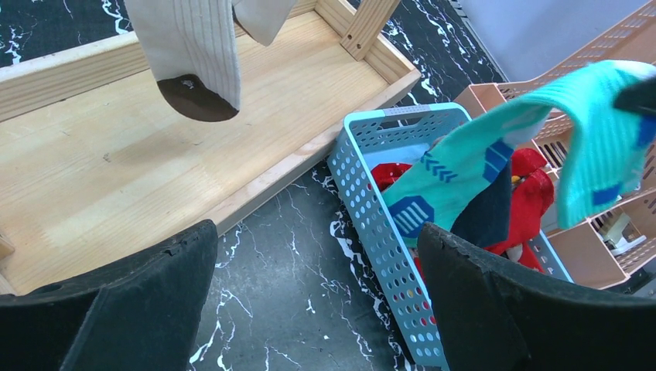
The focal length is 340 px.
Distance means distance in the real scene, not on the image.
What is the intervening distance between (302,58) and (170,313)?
482 mm

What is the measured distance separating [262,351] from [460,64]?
653 millimetres

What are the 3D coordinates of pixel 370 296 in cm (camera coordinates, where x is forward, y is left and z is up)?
(38.7, -5.7, -12.5)

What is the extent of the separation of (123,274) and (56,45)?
0.442 m

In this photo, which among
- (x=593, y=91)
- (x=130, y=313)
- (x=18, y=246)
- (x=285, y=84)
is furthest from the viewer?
(x=285, y=84)

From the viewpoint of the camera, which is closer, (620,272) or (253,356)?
(253,356)

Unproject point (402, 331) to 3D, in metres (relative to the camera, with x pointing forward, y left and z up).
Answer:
(0.367, -0.089, -0.157)

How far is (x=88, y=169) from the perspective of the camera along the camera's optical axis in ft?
1.088

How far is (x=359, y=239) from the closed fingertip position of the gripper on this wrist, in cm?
27.3

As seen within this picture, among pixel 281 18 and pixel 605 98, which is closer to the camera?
pixel 605 98

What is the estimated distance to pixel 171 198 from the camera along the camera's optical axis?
13.75 inches

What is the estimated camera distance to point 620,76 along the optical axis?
21.9 centimetres

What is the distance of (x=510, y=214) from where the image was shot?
0.376 meters

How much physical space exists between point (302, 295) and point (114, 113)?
11.39 inches

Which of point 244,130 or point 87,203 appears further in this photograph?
point 244,130

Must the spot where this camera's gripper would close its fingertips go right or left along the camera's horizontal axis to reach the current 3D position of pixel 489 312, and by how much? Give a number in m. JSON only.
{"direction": "right", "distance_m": 0.046}

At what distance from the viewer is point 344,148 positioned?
39.4 cm

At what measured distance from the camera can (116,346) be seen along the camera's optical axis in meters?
0.076

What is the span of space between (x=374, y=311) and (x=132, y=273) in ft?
1.099

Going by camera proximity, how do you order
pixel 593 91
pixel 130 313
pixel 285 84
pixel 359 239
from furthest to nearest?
pixel 285 84 > pixel 359 239 > pixel 593 91 > pixel 130 313

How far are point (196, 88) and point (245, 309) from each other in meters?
0.213

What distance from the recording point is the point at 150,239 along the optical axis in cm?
32.4

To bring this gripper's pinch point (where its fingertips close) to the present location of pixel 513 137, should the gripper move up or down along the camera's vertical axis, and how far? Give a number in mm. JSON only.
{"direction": "up", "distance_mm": 58}

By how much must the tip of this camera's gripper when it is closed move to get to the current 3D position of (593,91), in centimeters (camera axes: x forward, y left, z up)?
(6.8, -18.2, 8.2)

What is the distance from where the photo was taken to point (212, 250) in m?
0.144

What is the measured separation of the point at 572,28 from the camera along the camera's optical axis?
2.170ft

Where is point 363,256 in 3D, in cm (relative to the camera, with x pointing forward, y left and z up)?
(40.6, -5.0, -8.3)
